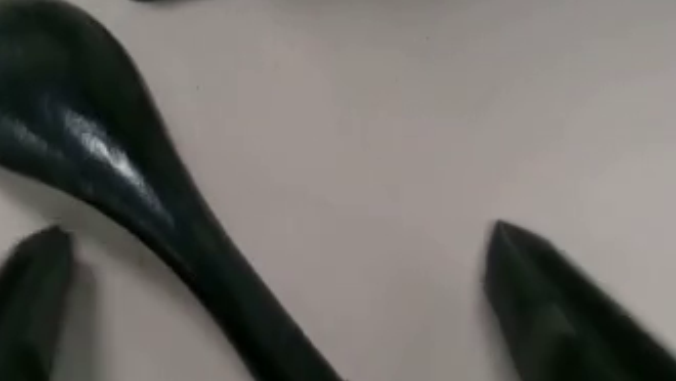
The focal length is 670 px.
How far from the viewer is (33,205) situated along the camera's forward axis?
0.429 feet

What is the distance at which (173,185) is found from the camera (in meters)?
0.12

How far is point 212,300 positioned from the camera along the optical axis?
0.11 metres

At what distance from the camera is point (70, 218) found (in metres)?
0.13

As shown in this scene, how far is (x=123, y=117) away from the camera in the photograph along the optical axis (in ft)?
0.40

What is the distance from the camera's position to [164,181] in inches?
4.59
